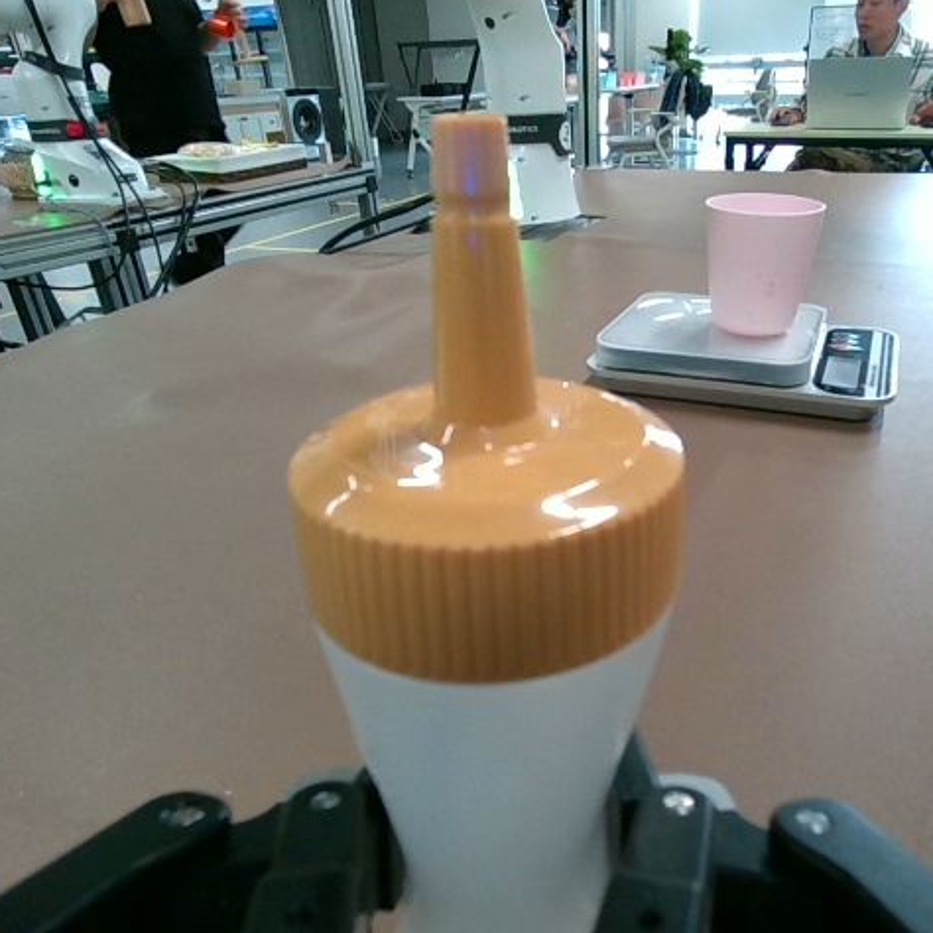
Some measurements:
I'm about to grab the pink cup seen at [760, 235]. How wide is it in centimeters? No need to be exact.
7 centimeters

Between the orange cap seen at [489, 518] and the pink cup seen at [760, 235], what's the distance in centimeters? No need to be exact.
44 centimeters

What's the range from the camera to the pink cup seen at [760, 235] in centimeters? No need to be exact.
47 centimeters

